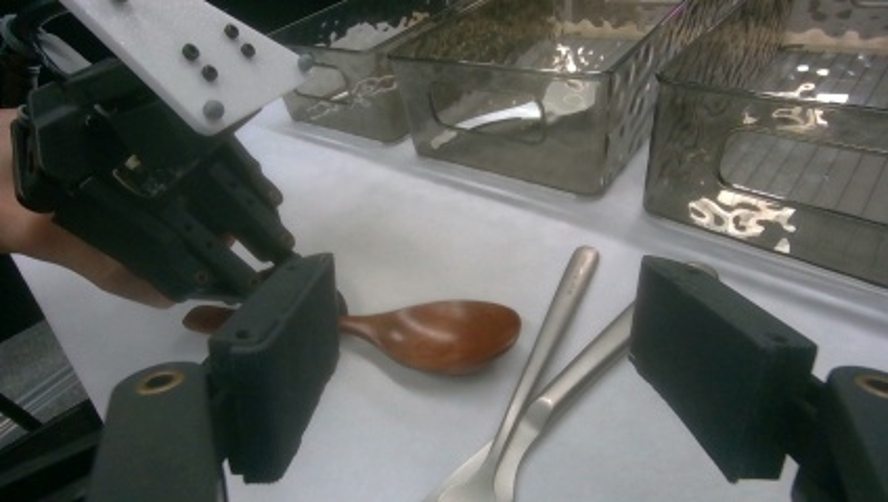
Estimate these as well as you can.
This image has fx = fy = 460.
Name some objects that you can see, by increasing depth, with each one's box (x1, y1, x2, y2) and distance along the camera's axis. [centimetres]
- silver metal fork: [425, 247, 599, 502], 16.5 cm
- clear gray plastic bin: [645, 0, 888, 287], 18.2 cm
- silver metal fork: [425, 301, 635, 502], 19.2 cm
- brown wooden spoon: [182, 301, 521, 374], 19.3 cm
- clear gray plastic bin: [390, 0, 731, 195], 24.0 cm
- clear gray plastic bin: [270, 0, 450, 142], 46.1 cm

